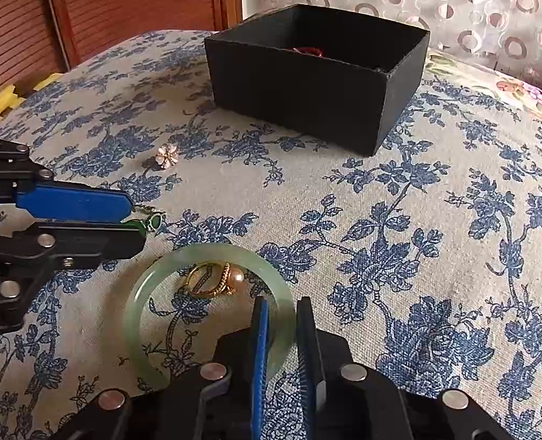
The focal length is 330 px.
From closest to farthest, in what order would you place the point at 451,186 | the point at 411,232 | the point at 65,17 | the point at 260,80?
the point at 411,232
the point at 451,186
the point at 260,80
the point at 65,17

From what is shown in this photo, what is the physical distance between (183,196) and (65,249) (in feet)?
0.257

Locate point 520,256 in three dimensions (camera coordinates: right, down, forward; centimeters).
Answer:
(13.4, 1.9, 13.9)

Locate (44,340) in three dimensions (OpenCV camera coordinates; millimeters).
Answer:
(-108, 56, 121)

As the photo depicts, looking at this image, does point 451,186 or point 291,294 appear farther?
point 451,186

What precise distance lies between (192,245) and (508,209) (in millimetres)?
181

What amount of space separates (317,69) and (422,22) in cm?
197.3

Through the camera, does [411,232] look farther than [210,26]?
No

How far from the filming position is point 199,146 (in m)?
0.208

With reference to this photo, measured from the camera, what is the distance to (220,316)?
13.1cm

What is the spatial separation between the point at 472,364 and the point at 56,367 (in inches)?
7.08

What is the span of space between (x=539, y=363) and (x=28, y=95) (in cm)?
80.5

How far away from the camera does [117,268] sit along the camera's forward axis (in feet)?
0.484

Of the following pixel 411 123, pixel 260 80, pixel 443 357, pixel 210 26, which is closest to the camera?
pixel 443 357

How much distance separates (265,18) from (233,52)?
0.241ft

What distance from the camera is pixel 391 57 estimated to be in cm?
24.3

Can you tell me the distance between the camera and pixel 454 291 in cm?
13.0

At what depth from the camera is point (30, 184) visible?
0.401ft

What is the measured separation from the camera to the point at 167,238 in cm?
15.8

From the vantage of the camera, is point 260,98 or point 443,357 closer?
point 443,357

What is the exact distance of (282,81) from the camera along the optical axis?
188 mm

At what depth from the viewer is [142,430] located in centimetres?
6.3

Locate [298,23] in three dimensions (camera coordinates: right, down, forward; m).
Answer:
(0.024, -0.184, 0.266)
